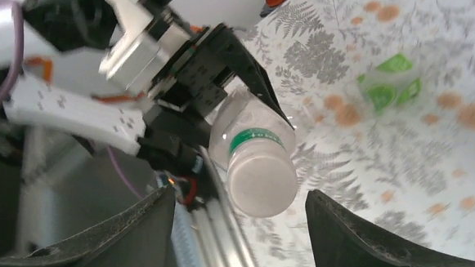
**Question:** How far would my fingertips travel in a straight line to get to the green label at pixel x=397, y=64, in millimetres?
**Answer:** ~417 millimetres

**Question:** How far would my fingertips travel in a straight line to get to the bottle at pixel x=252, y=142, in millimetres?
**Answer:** ~48 millimetres

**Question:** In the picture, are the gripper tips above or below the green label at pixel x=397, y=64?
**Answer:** below

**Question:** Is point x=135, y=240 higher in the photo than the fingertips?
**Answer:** no

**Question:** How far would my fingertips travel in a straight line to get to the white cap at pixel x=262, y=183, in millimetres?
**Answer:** ~27 millimetres

